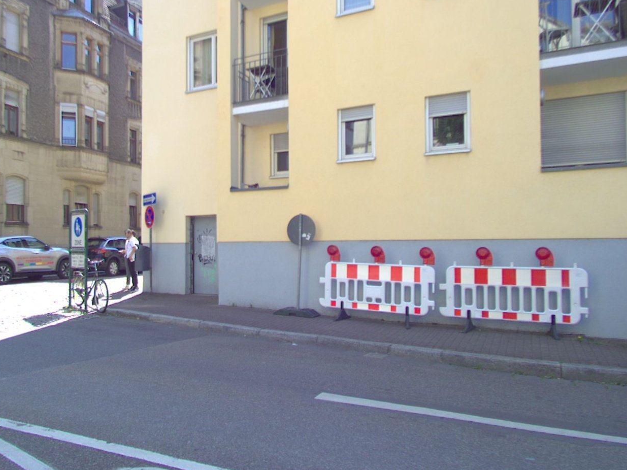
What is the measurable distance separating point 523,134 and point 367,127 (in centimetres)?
367

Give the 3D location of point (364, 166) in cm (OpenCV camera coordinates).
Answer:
(93, -124, 967)

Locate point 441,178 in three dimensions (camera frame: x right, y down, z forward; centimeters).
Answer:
(217, -95, 919)

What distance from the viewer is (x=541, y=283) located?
837cm

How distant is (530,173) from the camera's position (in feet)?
28.6

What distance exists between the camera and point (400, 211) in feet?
30.9

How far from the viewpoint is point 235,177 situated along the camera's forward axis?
10865 millimetres

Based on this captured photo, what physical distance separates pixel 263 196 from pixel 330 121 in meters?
1.97

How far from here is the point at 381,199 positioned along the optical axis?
9.53m

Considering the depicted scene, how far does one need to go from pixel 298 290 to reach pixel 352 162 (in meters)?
2.65

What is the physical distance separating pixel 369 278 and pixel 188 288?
18.0 feet

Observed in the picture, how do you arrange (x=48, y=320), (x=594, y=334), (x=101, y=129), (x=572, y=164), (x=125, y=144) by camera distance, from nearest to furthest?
1. (x=594, y=334)
2. (x=48, y=320)
3. (x=572, y=164)
4. (x=101, y=129)
5. (x=125, y=144)

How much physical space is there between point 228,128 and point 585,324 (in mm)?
7293

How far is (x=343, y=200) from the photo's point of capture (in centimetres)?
980

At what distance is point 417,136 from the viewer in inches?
368

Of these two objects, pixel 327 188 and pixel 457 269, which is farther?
pixel 327 188

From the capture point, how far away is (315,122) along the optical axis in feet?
32.9

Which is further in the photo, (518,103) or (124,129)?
(124,129)

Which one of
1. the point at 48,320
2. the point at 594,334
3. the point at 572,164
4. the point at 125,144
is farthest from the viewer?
the point at 125,144

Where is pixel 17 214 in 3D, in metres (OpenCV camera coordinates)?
(-13.56, -0.89, 21.57)

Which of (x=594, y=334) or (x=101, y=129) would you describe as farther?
(x=101, y=129)

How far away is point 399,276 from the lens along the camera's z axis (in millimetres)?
9080

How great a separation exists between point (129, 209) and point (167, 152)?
14.5 m
